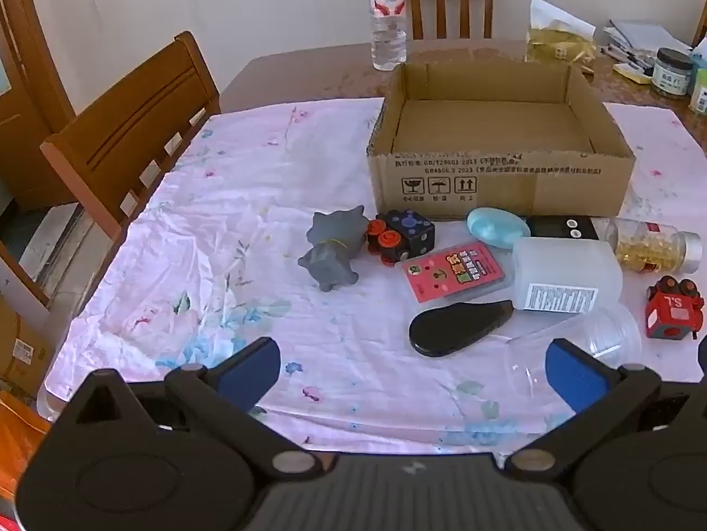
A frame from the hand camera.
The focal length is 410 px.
**If you scanned the image starting at its right edge, which would you reach last, the grey toy animal or the red card pack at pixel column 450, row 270?**
the grey toy animal

**For the longest reach from an image edge to the cardboard box at pixel column 520, row 137, should the arm enter from the left or right edge?**
left

**In which direction, leftward or rightward from the camera, would a sideways sweep of the red card pack bring it into contact with the grey toy animal?**
leftward

